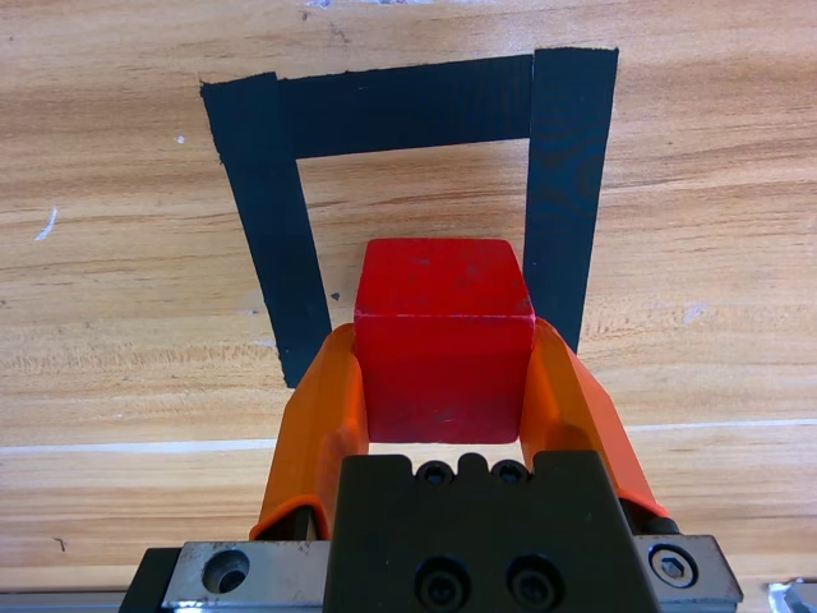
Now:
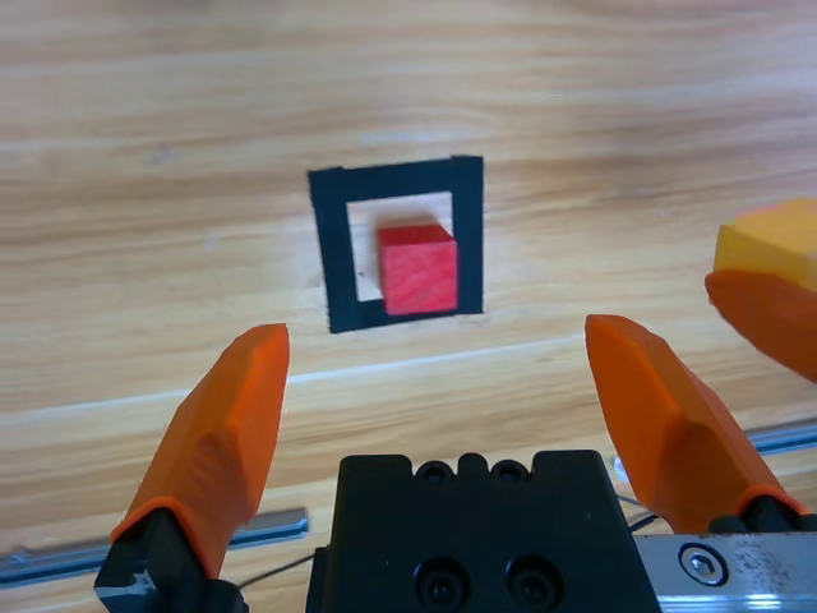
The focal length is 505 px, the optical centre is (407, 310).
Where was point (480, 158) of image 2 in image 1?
[611, 54]
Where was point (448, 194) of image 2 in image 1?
[522, 143]
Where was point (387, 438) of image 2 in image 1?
hidden
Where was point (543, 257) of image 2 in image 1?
[721, 282]
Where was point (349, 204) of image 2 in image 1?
[301, 163]
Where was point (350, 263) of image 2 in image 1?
[312, 276]
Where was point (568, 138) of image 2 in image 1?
out of view
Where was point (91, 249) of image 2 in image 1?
out of view
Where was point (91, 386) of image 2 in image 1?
out of view
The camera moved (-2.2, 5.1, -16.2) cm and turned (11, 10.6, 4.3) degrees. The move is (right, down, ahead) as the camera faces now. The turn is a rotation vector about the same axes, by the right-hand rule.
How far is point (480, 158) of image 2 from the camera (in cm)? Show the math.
In image 1: (611, 54)
Lens distortion: small
Corrected for the turn = (611, 54) rotated by (-11, -10.6, -4.3) degrees = (484, 166)
Shift in y = 166 - 158 = 8 px, too small to triangulate
Depth by eye ~ 29.6 cm
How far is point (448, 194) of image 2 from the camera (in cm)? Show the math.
In image 1: (522, 143)
Lens distortion: small
Corrected for the turn = (522, 143) rotated by (-11, -10.6, -4.3) degrees = (415, 244)
Shift in y = 244 - 194 = 50 px
Pixels from centre = 244 - 310 = -66 px
Depth = (focal length * move down - pixels from centre * move ahead) / shift = (505 * 5.1 - (-66) * (-16.2)) / 50 = (2575.5 - 1069.2) / 50 = 1506.3 / 50 = 30.1 cm
